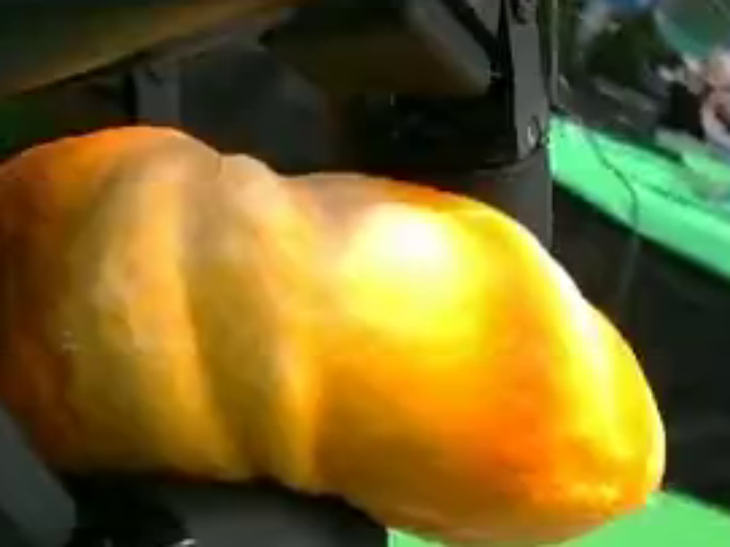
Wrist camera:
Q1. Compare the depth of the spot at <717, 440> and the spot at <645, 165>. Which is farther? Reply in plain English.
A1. The more distant is the spot at <645, 165>.

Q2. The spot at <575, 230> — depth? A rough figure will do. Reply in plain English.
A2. The camera is 104 centimeters from the spot at <575, 230>.

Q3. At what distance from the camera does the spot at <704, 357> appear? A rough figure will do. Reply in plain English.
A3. Maybe 99 centimeters.

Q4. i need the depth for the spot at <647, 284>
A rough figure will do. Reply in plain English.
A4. It's about 100 centimeters away.

